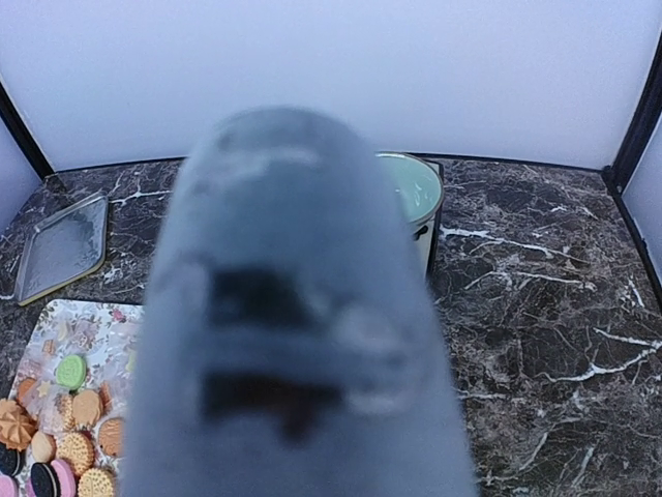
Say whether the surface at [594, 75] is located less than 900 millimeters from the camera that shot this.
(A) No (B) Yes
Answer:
(B)
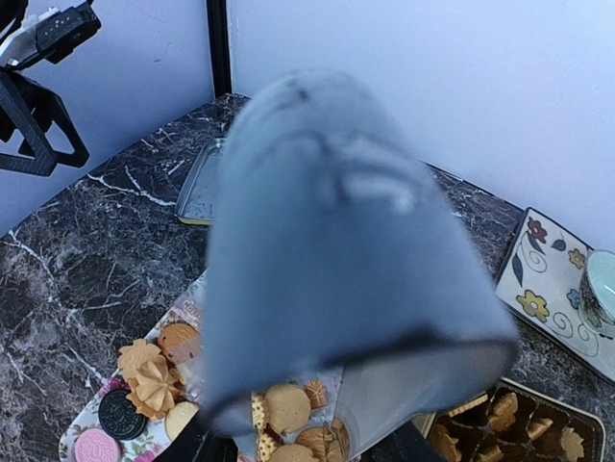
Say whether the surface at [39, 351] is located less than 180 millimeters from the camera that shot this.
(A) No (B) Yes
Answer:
(A)
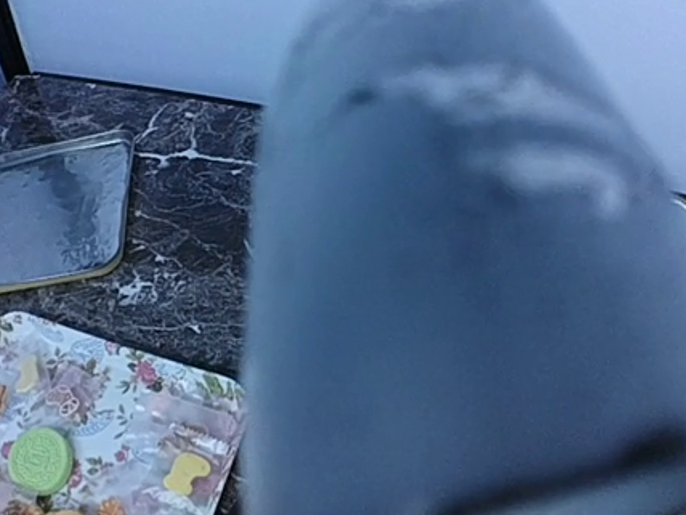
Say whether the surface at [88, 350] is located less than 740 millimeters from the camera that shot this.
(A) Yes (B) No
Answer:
(A)
